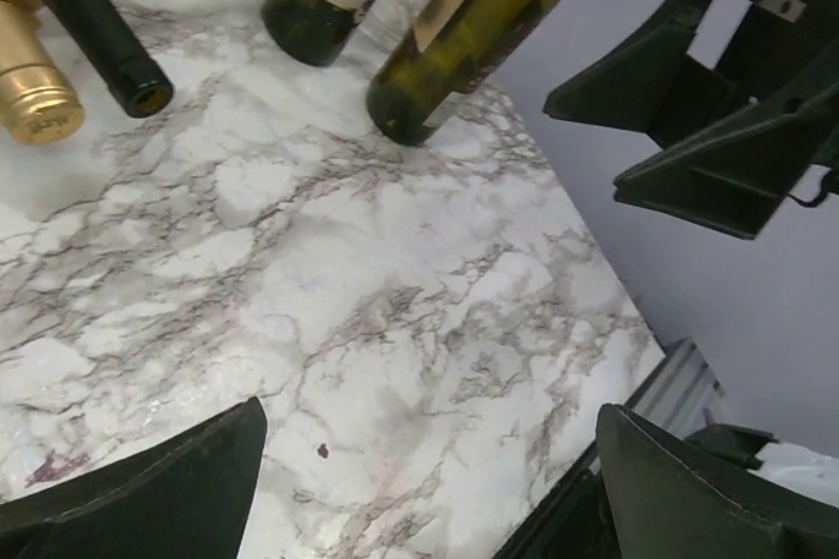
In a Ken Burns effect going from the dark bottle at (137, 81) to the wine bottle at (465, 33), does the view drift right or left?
right
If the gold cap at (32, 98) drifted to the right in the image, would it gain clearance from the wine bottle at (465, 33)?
no
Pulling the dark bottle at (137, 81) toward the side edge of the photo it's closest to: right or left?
left
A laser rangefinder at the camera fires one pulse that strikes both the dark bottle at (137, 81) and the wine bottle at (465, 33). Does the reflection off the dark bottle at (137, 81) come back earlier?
yes
